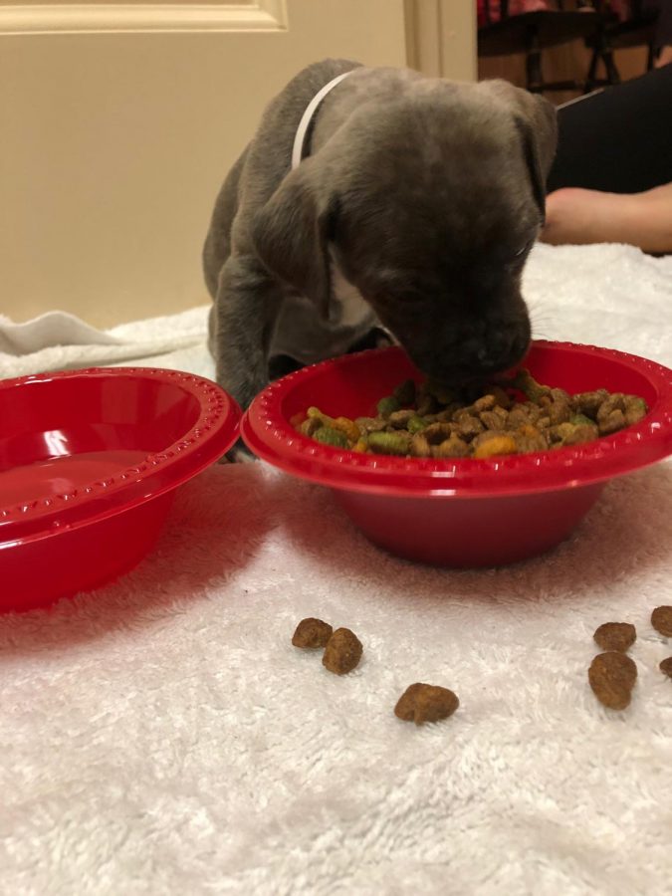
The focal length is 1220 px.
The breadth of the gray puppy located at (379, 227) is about eleven centimetres.
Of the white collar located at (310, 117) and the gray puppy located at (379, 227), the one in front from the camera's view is the gray puppy.
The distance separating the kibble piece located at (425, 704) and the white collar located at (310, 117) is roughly twenty-four centimetres.
